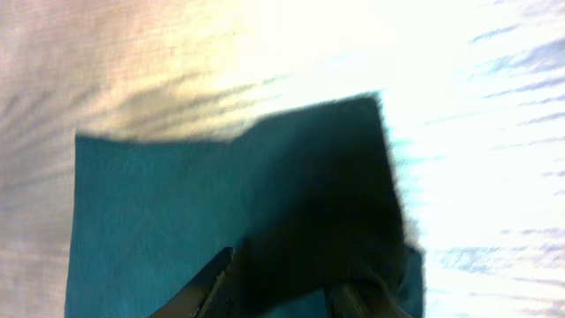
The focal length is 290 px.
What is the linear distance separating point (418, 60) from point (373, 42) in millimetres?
26

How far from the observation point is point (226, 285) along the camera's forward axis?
8.0cm

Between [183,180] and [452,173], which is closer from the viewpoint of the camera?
[452,173]

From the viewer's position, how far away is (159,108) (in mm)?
195

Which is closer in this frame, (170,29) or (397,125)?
(397,125)

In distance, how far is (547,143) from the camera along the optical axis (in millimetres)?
138

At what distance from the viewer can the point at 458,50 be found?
147 mm

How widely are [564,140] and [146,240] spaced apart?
0.230 metres

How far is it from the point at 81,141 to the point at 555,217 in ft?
0.905

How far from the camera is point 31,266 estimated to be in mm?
226

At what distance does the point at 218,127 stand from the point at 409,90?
0.374ft

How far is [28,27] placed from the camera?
227mm

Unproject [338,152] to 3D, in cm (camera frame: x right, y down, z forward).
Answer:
(3.1, -0.3, 15.7)

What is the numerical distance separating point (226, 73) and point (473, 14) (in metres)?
0.139

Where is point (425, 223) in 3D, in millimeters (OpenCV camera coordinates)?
(76, 34, 152)

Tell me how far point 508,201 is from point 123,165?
0.221m

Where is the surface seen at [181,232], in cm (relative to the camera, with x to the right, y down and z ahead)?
(-6.2, 4.5, 17.4)

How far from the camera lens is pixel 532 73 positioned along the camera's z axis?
5.48 inches

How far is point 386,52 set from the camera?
0.513 feet

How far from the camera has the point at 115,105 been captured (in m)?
0.204
